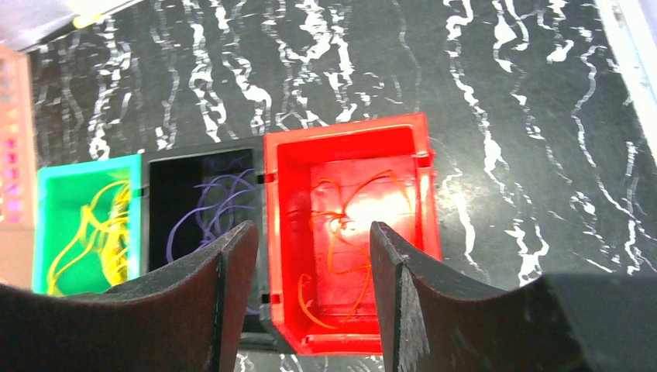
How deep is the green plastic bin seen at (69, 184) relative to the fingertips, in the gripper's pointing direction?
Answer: 13.5 centimetres
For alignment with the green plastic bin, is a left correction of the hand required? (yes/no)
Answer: yes
